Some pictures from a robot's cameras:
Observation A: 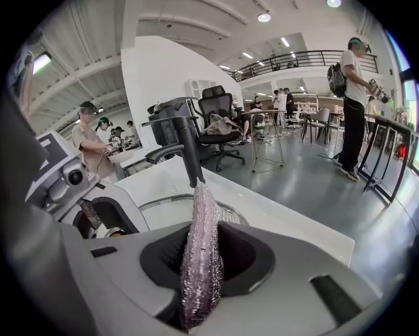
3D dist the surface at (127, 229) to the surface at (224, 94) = 168.7 centimeters.
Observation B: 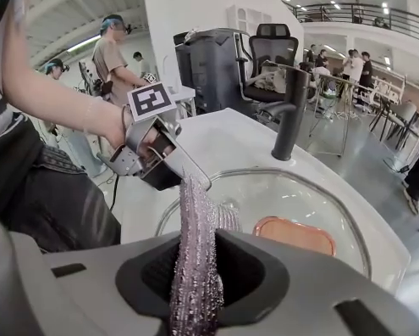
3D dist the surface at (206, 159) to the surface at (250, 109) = 145.4 centimeters.
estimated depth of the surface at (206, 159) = 29.7 centimeters.
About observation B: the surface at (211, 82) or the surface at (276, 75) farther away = The surface at (211, 82).
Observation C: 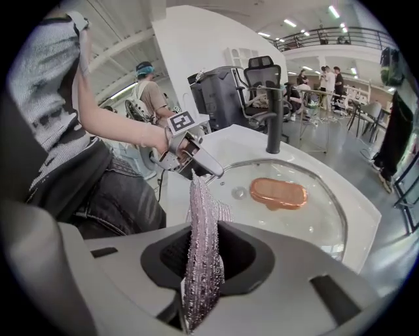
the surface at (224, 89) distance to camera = 107.0 centimeters.
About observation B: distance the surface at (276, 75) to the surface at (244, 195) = 127.8 centimeters.
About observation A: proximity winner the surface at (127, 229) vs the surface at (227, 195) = The surface at (127, 229).
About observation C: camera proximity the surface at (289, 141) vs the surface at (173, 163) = The surface at (173, 163).
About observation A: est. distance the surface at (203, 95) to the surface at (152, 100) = 131.8 centimeters.
